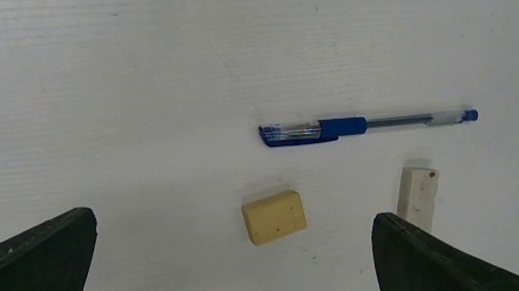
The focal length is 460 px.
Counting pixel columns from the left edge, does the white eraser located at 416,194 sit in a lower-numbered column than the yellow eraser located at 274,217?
No.
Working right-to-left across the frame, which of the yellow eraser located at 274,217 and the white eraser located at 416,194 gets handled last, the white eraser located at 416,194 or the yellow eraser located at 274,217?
The yellow eraser.
